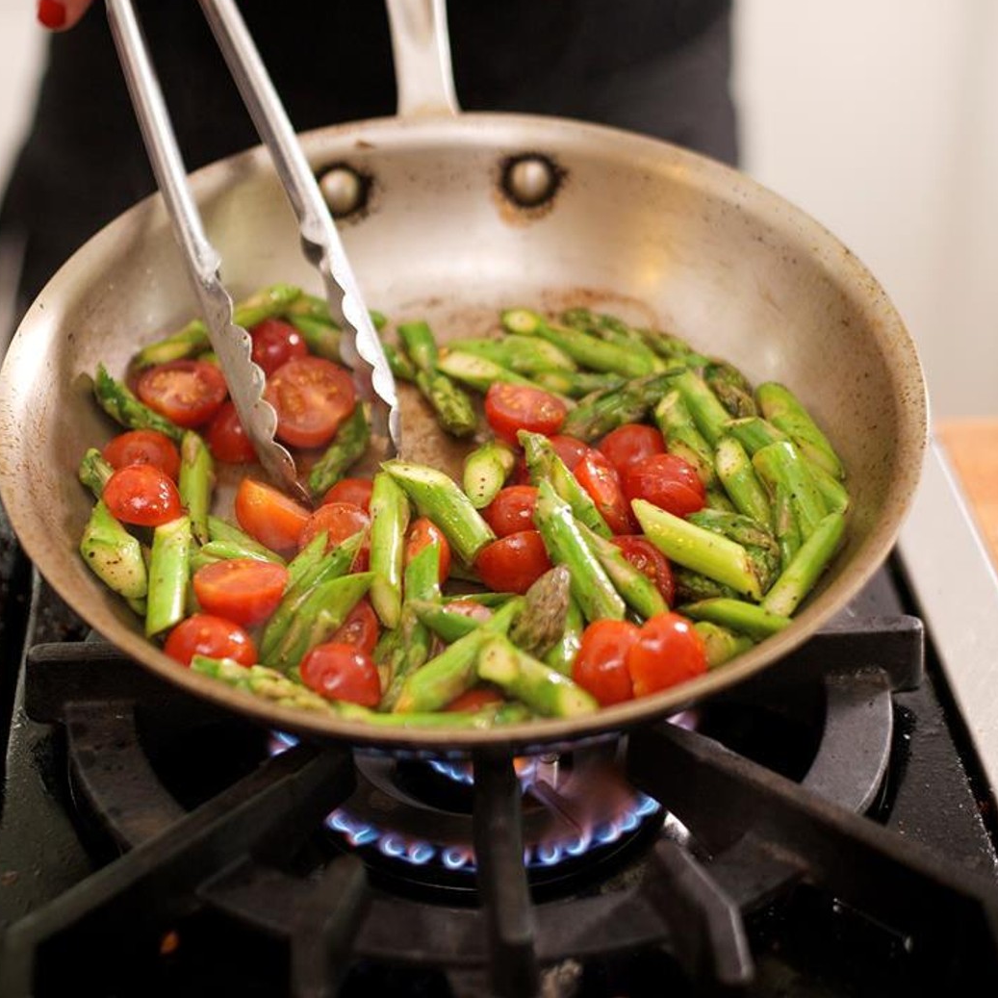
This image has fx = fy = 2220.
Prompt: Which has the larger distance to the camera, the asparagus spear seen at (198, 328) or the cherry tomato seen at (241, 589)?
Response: the asparagus spear

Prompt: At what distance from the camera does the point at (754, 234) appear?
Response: 716 mm

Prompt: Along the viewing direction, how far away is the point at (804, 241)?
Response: 698 mm

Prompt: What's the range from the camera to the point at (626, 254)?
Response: 752 mm

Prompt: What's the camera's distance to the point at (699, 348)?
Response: 738 mm

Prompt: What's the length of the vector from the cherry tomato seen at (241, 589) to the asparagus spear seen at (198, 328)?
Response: 124 mm

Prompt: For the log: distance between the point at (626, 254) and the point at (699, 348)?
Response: 43 mm

